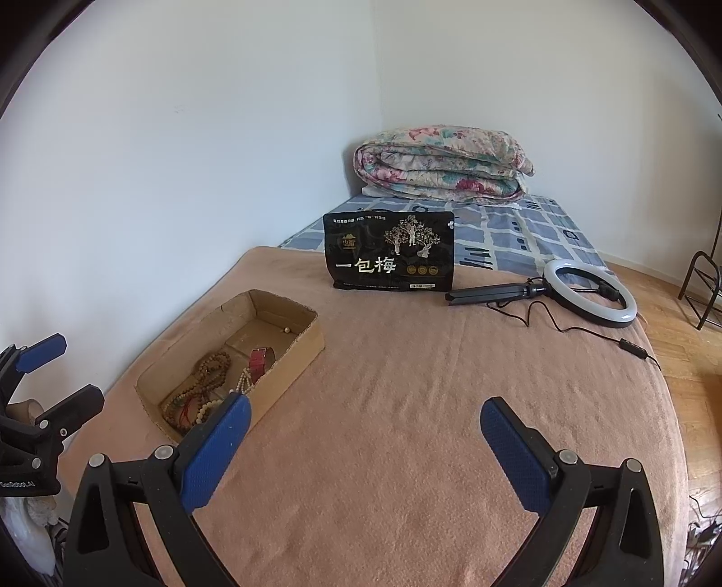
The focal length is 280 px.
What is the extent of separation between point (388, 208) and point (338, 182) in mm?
261

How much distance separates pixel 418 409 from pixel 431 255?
0.890 feet

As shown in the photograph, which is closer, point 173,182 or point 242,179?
point 173,182

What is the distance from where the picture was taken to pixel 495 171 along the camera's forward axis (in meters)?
0.893

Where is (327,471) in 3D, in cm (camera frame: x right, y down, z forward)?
(-3.8, 16.8, 26.1)

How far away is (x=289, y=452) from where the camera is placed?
282 mm

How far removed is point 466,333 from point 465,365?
6.9 cm

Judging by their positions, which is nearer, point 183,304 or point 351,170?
point 183,304

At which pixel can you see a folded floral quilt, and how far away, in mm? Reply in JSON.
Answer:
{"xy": [442, 165], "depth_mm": 968}

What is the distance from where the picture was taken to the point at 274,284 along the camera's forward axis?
578mm

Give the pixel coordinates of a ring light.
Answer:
[591,293]

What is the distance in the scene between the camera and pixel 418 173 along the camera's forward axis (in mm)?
1020

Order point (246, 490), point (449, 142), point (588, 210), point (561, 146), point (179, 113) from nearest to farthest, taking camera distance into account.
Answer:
1. point (246, 490)
2. point (179, 113)
3. point (449, 142)
4. point (561, 146)
5. point (588, 210)

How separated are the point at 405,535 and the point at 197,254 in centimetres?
64.8

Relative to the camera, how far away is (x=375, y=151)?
1000 millimetres

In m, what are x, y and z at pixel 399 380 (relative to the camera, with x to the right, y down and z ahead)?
(0.047, 0.087, 0.356)

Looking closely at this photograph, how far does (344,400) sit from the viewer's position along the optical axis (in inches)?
13.27

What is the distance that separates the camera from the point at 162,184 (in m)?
0.412

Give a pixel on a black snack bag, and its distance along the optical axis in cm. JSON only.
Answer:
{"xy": [389, 257], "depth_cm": 49.2}

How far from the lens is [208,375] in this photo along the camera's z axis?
36.9 centimetres

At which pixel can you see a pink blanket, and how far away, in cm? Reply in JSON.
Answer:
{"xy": [406, 384], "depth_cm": 34.9}
